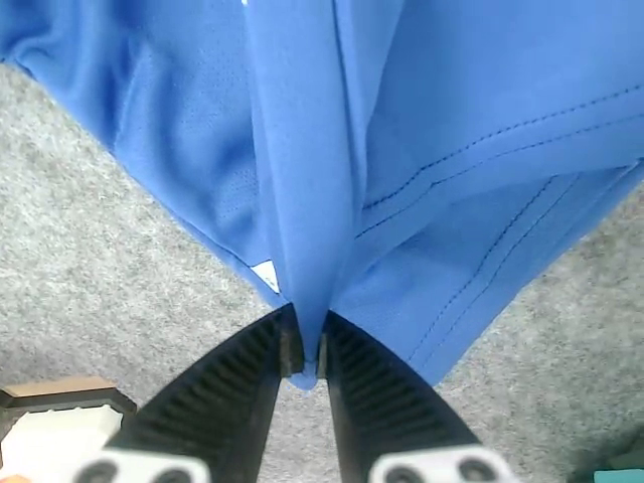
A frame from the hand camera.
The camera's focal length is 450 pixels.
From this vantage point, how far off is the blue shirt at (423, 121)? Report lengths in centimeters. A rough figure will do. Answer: The camera is 14 centimeters from the blue shirt at (423, 121).
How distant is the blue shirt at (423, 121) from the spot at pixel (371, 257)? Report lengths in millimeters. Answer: Around 49 millimeters.
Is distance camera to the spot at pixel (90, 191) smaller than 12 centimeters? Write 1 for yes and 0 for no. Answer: 0
